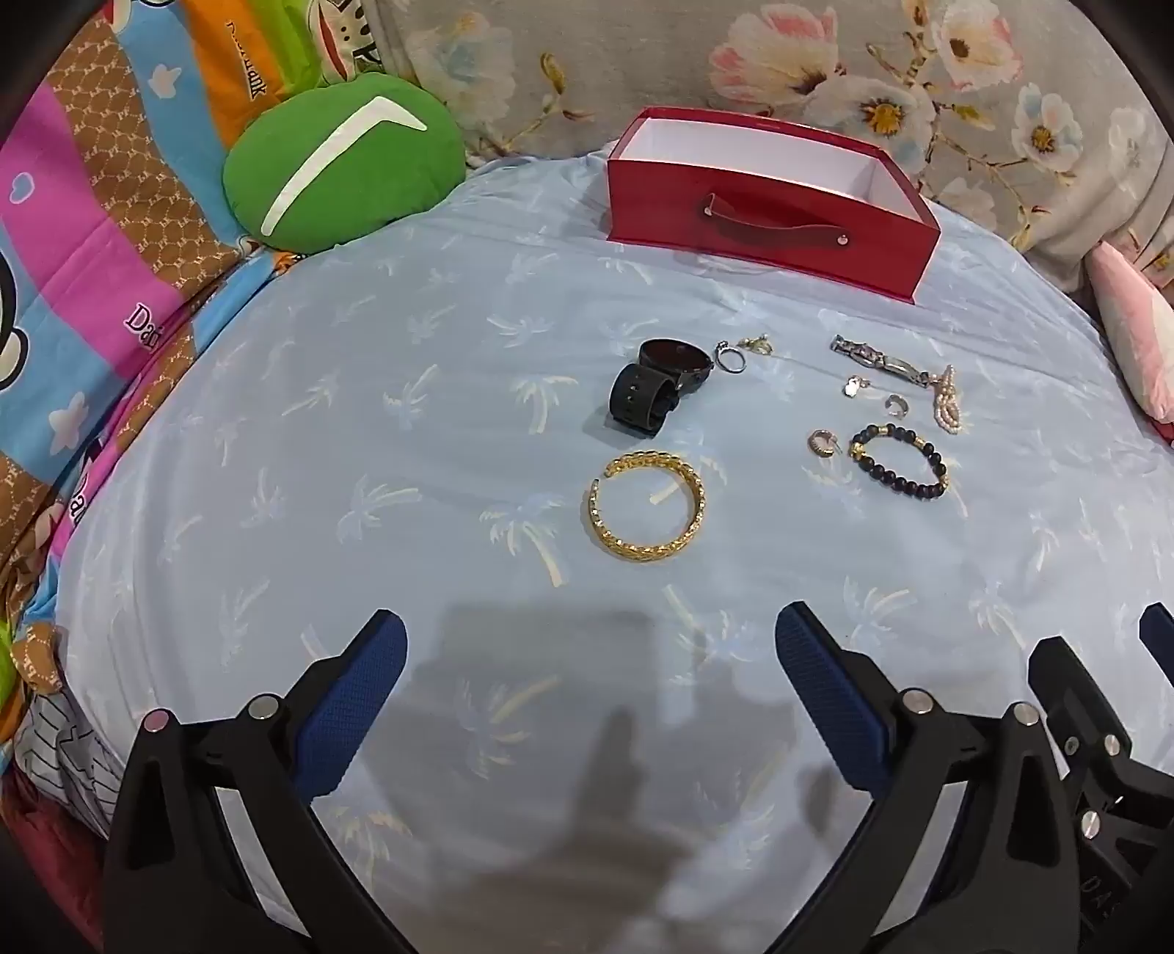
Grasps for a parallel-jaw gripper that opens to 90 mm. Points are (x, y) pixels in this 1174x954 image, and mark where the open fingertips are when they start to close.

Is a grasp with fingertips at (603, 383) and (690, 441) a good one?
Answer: Yes

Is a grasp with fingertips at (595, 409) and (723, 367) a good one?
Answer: Yes

